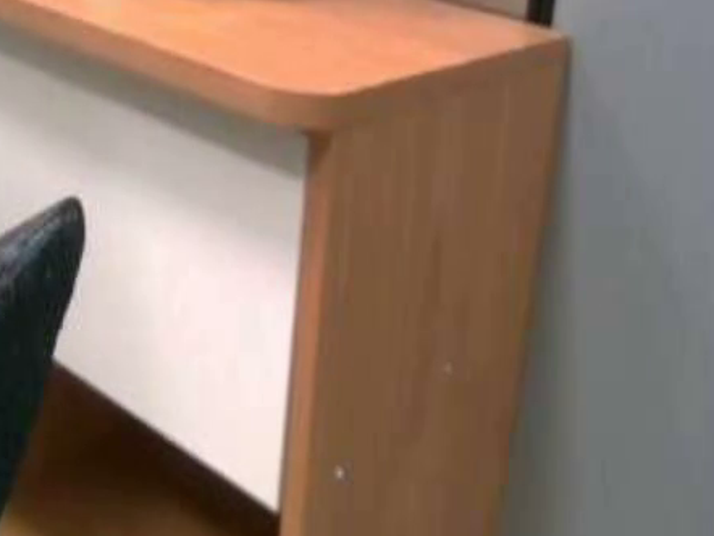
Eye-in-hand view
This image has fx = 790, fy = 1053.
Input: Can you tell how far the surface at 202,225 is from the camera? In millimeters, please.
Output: 372 mm
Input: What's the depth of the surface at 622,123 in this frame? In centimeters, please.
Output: 52.8 cm
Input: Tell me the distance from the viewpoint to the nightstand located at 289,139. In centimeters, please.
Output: 33.4 cm
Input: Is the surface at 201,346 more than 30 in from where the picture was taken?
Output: No
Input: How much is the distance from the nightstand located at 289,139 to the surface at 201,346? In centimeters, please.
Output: 10.0 cm
